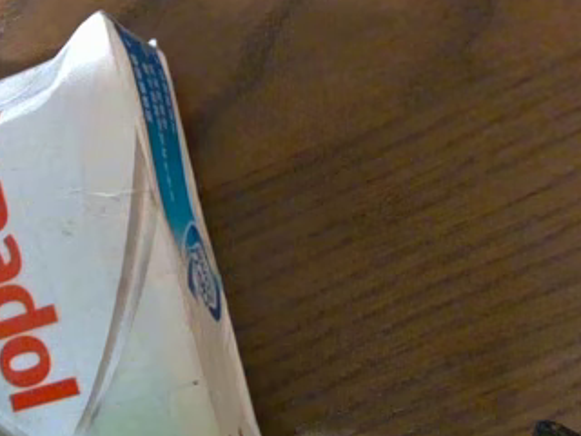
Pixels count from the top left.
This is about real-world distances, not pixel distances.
distance from pixel (200, 271) to pixel (162, 109)?
=> 3 cm
At what distance from the camera does pixel (500, 260) appear?
=> 11 cm
Please estimate how far pixel (169, 327) lies from pixel (226, 275).
=> 3 cm
Estimate the distance between the camera and pixel (226, 275).
=> 11 cm
what is distance of pixel (512, 169) to the camera
=> 11 cm
